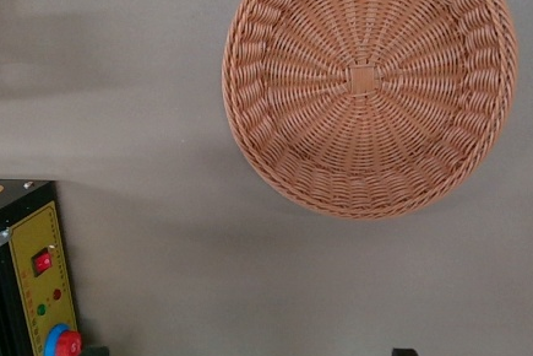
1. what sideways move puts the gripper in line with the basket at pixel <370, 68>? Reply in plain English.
I need to move sideways to line up with the basket at pixel <370, 68>, and the move is 0.101 meters right.
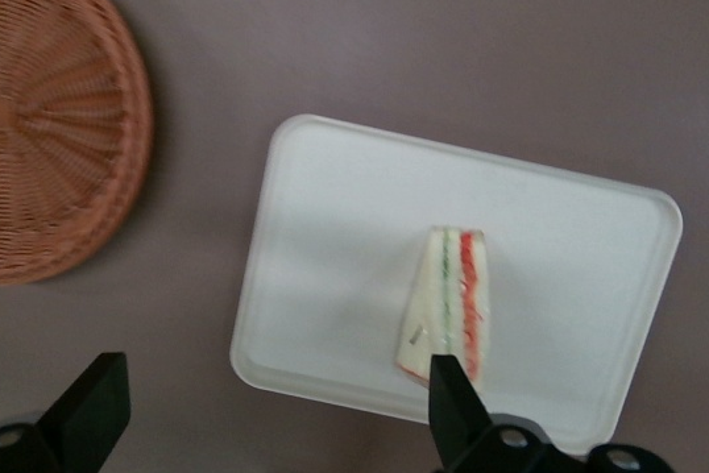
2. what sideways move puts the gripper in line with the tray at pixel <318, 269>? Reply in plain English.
I need to move sideways to line up with the tray at pixel <318, 269>, and the move is 0.011 meters right.
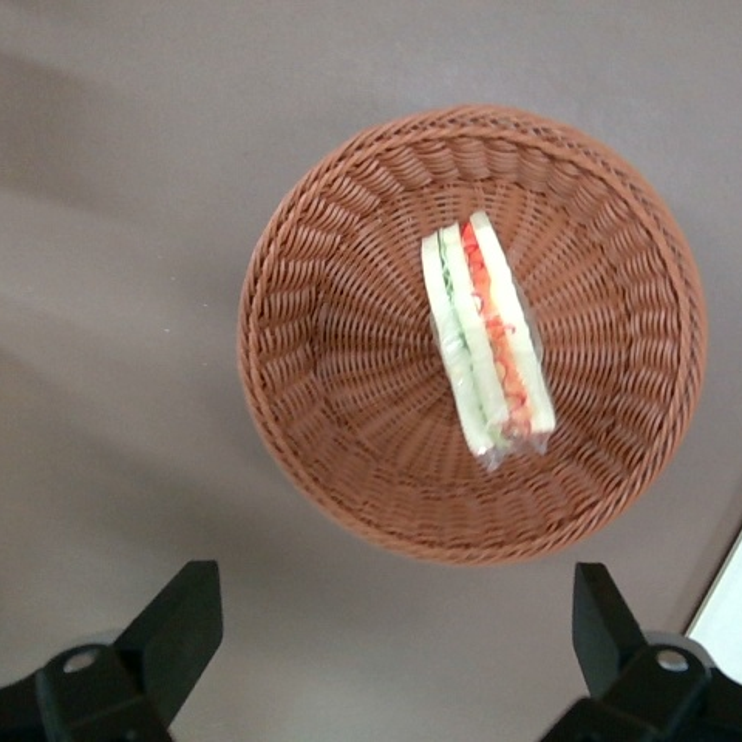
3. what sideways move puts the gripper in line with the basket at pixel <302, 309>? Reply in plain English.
I need to move sideways to line up with the basket at pixel <302, 309>, and the move is 0.085 meters left.
